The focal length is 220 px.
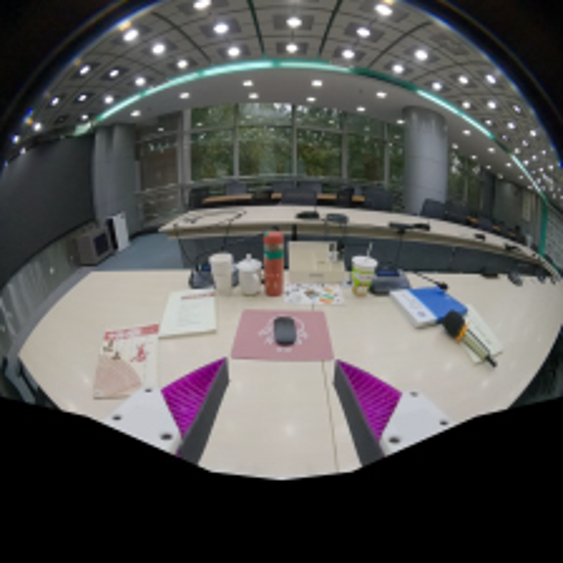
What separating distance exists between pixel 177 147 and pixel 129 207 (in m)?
1.814

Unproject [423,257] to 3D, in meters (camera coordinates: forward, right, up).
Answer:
(2.560, 1.946, 0.319)

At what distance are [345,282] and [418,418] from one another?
82.3cm

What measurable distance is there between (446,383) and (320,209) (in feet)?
7.539

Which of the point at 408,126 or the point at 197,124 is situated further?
the point at 197,124

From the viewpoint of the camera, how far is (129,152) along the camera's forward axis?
3.474m

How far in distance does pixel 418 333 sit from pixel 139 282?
3.742ft

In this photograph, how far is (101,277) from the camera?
0.924 m

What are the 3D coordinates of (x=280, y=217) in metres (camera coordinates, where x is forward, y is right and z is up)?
(1.974, -0.015, 0.585)

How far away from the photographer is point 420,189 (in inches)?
131.14

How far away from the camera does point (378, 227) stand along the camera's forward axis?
5.906 feet

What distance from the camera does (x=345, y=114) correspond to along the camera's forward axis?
165.94 inches

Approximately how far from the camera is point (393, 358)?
0.502 m

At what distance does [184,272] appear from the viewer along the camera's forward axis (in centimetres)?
96.2

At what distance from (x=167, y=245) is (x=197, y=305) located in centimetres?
348.0

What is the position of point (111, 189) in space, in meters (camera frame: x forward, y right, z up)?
(3.240, -3.583, 1.919)

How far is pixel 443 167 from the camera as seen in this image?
2.914m

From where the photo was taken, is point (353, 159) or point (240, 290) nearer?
point (240, 290)

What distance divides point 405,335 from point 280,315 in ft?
1.308

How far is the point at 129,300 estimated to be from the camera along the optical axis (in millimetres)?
737

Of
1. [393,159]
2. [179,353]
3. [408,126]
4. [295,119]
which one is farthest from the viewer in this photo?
[393,159]

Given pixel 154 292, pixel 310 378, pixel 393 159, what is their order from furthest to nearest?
pixel 393 159 → pixel 154 292 → pixel 310 378

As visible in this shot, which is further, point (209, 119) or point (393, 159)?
point (393, 159)
